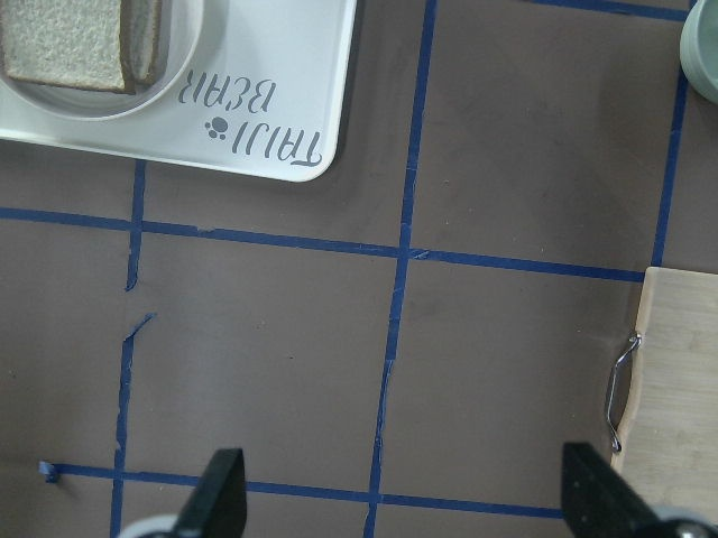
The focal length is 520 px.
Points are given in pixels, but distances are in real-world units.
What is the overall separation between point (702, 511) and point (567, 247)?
28.7cm

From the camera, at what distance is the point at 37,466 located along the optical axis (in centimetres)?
49.3

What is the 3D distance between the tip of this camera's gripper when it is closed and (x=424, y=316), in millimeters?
330

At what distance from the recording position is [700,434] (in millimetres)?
483

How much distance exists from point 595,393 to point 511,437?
90mm

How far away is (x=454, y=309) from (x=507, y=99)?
0.20m

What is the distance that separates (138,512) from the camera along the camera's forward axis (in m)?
0.50

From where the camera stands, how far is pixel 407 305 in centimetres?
48.6

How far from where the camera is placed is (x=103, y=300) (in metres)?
0.48

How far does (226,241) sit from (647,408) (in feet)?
1.37

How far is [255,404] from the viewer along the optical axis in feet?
1.61

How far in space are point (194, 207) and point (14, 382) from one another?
237 millimetres

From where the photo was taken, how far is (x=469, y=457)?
0.50 meters

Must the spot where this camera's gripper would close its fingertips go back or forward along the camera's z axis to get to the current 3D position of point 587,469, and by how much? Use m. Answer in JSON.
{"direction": "back", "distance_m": 0.031}

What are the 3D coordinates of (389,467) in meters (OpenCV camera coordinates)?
(0.027, 0.191, 0.500)

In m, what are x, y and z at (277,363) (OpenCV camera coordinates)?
(-0.078, 0.089, 0.488)

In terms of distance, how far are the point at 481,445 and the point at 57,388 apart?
0.40m

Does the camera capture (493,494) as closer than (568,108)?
No

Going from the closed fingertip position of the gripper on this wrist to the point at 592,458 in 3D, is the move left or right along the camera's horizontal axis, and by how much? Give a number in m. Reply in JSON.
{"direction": "right", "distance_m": 0.047}

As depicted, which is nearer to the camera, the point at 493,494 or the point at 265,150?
the point at 265,150

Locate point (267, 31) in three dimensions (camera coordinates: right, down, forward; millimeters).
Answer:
(-83, -209, 460)

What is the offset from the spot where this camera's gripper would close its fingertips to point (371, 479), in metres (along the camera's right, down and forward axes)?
(-0.002, 0.144, 0.341)

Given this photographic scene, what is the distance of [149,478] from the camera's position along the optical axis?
0.50 meters

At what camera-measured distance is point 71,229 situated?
1.546ft

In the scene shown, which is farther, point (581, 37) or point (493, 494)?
point (493, 494)
